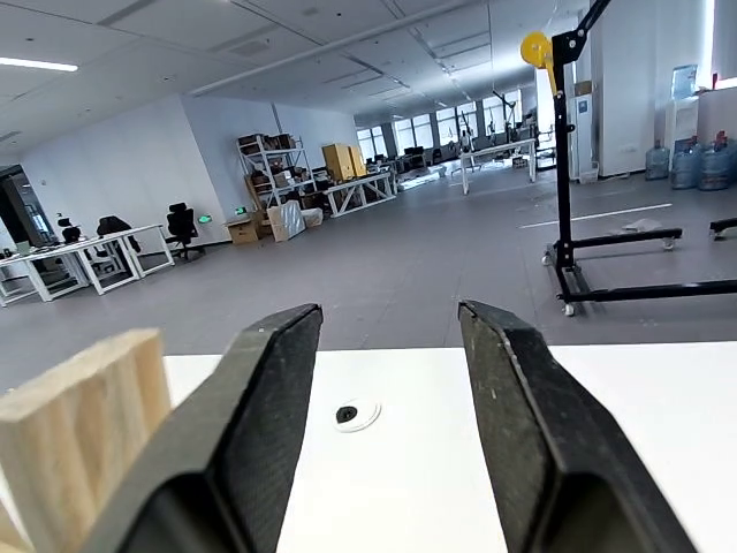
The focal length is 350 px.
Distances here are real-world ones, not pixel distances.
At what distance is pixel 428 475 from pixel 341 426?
0.122 m

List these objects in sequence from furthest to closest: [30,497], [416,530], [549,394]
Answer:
[416,530], [30,497], [549,394]

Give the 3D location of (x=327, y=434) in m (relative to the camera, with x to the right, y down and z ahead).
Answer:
(-0.060, 0.159, 0.393)

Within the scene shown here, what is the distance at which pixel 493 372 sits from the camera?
0.074 m

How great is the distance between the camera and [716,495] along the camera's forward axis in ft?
0.805

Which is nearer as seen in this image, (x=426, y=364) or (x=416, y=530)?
(x=416, y=530)

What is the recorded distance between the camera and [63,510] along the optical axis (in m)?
0.093

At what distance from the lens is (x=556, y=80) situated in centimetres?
168.9

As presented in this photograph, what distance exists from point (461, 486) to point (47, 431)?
11.45 inches

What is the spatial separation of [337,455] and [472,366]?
32.0 cm

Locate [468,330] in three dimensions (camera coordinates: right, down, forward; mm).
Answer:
(23, 10, 92)

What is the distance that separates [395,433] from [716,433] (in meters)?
0.281

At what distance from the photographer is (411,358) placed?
49.4 centimetres

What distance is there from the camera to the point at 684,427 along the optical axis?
30.1cm

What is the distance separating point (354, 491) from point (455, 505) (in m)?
0.092

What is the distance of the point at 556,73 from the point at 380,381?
1.886 metres

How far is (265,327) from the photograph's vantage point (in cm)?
7.5

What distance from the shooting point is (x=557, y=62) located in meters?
1.653

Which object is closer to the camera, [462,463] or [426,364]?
[462,463]

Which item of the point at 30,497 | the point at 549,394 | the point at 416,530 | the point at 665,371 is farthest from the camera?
the point at 665,371

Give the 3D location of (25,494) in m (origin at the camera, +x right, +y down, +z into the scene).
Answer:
(-0.091, 0.052, 0.087)

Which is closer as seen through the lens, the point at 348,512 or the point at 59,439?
the point at 59,439

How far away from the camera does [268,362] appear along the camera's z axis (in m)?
0.065
